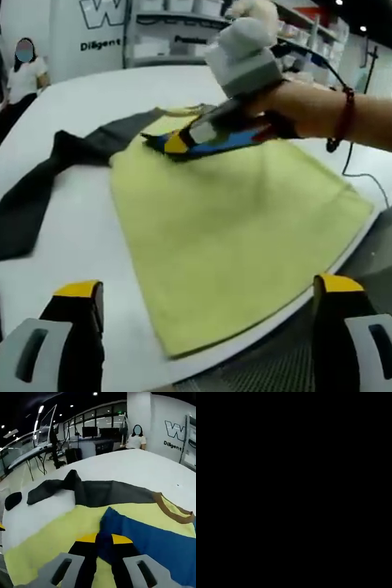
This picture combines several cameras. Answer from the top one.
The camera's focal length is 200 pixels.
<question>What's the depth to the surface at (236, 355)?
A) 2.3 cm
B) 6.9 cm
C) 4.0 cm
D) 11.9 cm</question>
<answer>D</answer>
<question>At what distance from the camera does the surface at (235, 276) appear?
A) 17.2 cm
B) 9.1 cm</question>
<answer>A</answer>
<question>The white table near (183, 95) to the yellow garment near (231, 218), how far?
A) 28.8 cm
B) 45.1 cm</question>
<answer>B</answer>
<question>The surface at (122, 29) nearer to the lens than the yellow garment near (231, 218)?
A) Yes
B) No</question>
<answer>B</answer>
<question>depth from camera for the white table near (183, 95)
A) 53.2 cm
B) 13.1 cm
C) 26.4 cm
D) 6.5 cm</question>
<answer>A</answer>
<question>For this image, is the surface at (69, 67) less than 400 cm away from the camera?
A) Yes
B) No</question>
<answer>A</answer>
